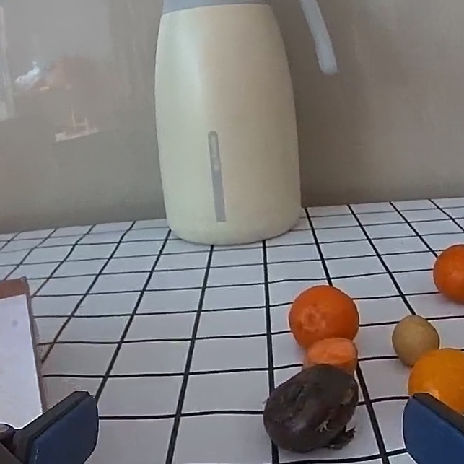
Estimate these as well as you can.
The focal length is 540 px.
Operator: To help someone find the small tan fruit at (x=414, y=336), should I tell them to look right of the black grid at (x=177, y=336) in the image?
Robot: yes
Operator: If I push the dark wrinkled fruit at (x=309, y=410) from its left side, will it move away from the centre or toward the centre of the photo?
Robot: away from the centre
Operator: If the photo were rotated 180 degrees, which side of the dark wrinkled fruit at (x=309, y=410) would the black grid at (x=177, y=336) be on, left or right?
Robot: right
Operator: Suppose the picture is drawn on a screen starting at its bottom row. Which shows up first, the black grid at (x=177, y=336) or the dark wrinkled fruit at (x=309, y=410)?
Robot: the dark wrinkled fruit
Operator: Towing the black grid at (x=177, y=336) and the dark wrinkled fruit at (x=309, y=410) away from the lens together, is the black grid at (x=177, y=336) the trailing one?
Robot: no
